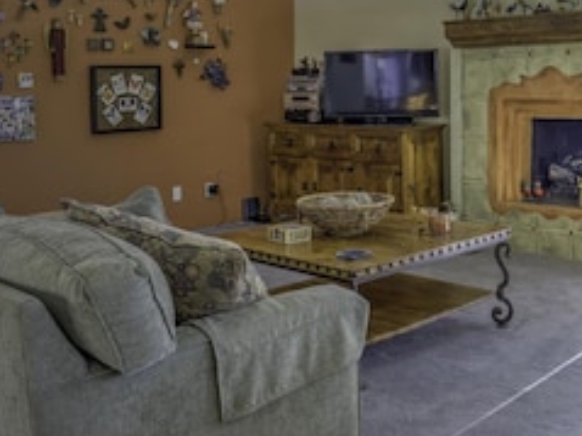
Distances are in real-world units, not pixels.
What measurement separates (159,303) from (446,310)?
1796 mm

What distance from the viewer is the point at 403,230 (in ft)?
12.7

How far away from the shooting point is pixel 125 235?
2.18m

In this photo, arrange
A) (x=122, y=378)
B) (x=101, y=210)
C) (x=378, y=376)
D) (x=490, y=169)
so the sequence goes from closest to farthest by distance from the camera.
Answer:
(x=122, y=378)
(x=101, y=210)
(x=378, y=376)
(x=490, y=169)

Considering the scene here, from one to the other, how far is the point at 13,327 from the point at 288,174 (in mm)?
5094

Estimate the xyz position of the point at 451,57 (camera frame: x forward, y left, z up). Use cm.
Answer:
(579, -128, 128)

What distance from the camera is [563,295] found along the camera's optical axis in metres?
4.26

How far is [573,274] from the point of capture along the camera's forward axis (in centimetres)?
473

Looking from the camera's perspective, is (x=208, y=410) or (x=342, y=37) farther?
(x=342, y=37)

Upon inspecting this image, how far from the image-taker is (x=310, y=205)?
3.82m

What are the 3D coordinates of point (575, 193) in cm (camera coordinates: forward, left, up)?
(517, -206, 15)

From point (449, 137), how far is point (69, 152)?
9.57 ft

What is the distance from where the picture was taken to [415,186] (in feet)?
19.1

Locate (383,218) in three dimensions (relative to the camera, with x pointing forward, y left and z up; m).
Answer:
(3.94, -0.49, 0.00)

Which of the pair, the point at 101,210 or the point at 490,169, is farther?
the point at 490,169

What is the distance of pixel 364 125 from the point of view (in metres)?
6.23

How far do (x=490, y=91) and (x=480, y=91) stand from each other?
93 mm

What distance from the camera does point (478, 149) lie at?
18.5ft

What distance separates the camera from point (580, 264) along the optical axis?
4.99 meters

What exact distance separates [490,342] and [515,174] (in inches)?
86.0

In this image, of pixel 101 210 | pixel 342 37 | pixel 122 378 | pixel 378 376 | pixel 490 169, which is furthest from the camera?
pixel 342 37

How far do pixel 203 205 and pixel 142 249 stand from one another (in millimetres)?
4832

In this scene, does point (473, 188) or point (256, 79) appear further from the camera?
point (256, 79)
